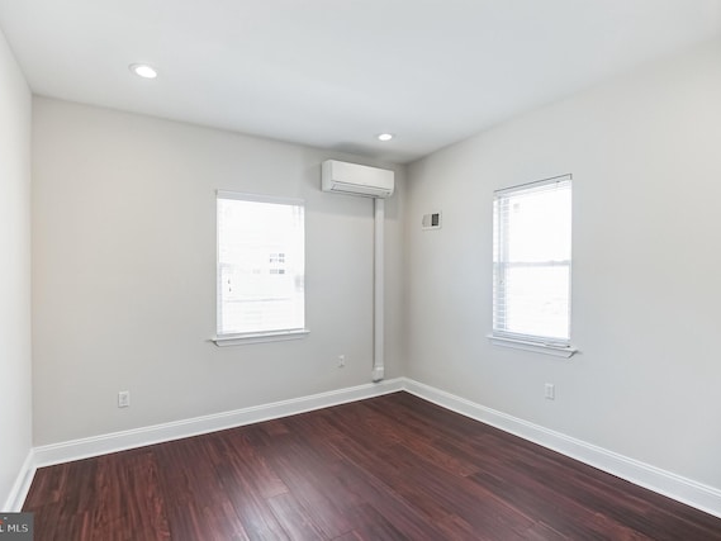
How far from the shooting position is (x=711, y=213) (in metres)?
2.23

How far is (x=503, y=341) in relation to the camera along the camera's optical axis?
3.38 meters

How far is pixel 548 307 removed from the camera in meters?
3.08

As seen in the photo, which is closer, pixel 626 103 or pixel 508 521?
pixel 508 521

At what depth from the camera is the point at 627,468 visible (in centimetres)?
255

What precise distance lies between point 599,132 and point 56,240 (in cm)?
390

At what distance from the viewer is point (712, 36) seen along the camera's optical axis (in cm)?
220

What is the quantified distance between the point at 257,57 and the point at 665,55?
96.3 inches

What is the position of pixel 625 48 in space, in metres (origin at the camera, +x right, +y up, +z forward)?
(1.53, 1.29, 2.28)

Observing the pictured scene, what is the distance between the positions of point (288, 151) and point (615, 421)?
3401 mm

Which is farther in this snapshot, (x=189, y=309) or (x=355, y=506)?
(x=189, y=309)

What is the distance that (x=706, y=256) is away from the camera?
7.39ft

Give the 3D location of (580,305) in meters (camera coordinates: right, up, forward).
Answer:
(1.59, -0.26, 2.84)

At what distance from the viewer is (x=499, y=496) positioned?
7.80 ft

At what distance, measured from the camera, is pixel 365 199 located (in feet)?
13.8

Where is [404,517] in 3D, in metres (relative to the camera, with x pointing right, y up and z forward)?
(0.24, -1.37, 2.16)

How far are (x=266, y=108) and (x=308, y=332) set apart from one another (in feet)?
6.74

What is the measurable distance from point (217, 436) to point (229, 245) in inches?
63.7

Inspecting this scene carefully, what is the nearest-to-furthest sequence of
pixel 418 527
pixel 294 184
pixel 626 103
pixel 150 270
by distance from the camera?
pixel 418 527 < pixel 626 103 < pixel 150 270 < pixel 294 184

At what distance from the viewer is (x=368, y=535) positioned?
2010 mm

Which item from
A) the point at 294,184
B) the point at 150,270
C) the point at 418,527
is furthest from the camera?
the point at 294,184

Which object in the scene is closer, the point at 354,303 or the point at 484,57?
the point at 484,57

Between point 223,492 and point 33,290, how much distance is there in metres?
1.91
